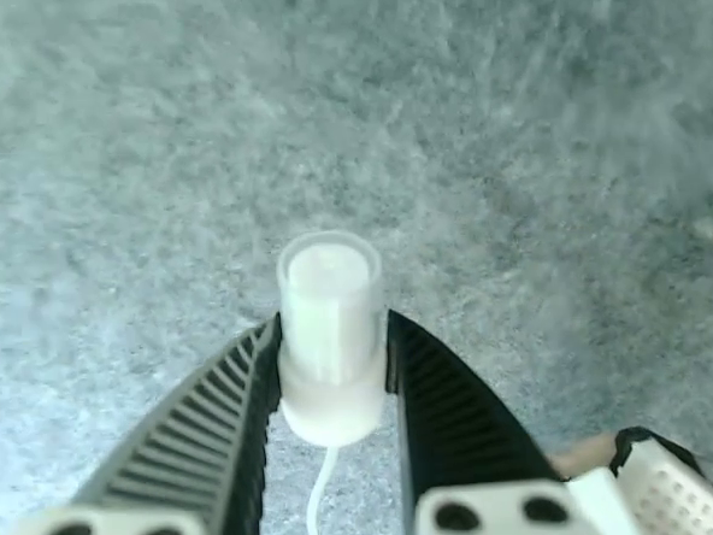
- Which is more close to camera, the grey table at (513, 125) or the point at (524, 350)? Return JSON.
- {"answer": "grey table at (513, 125)"}
